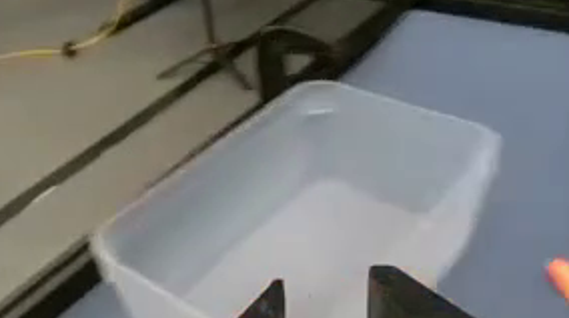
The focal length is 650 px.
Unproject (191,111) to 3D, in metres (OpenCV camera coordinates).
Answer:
(-0.317, -0.161, 2.189)

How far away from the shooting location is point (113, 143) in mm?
2055

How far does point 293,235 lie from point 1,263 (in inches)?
57.42

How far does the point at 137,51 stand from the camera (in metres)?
2.63

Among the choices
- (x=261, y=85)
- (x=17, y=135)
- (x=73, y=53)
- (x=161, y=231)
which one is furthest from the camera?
(x=73, y=53)

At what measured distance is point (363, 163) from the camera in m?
0.41

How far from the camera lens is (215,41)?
8.638ft

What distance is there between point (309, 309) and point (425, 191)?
102 millimetres

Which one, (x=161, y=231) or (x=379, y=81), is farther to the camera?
(x=379, y=81)

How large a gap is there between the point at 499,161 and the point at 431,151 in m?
0.08

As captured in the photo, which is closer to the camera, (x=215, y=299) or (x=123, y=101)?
(x=215, y=299)

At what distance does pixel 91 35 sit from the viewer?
2.81m

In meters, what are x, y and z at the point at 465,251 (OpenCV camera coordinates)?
(0.101, 0.052, 0.367)

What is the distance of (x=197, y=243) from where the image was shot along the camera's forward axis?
1.184 feet

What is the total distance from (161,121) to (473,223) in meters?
1.87

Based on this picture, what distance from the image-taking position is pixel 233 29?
8.979 feet

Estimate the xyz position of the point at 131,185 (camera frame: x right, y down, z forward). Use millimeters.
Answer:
(-446, 77, 1862)

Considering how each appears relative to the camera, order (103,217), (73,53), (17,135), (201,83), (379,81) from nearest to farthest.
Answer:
(379,81)
(103,217)
(17,135)
(201,83)
(73,53)

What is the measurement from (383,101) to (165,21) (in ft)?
8.60

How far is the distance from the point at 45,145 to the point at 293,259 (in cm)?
188.8

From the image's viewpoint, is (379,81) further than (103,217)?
No

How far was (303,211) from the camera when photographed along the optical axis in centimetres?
40.2

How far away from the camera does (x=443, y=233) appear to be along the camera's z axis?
317 millimetres
